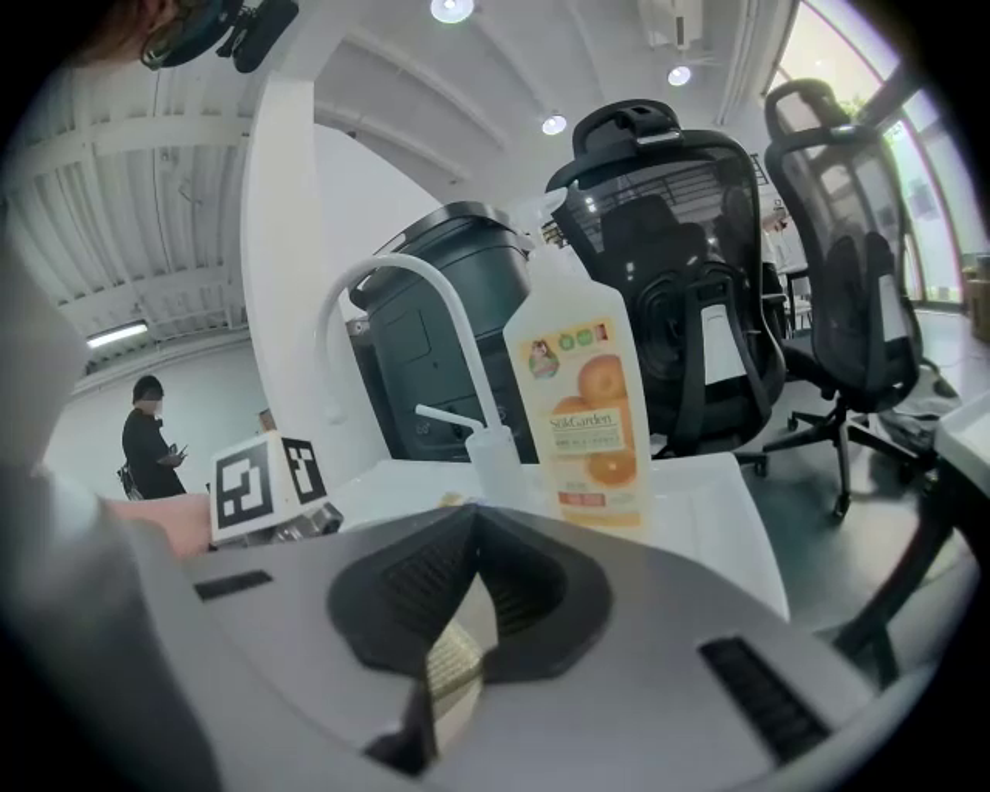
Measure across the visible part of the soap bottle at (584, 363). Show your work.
Real size ≈ 9.2 cm
Edges: (516, 381), (635, 350)
Size in the image = √((635 - 516)² + (381 - 350)²) = 123 px
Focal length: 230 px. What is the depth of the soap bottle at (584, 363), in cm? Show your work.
Depth = focal length × real size / size in the image = 230 × 9.2 / 123 = 17.2 cm
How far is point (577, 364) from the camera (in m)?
0.16
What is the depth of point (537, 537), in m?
0.07
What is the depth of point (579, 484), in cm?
18.5
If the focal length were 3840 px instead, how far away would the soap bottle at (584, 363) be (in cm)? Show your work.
Depth = focal length × real size / size in the image = 3840 × 9.2 / 123 = 287.2 cm
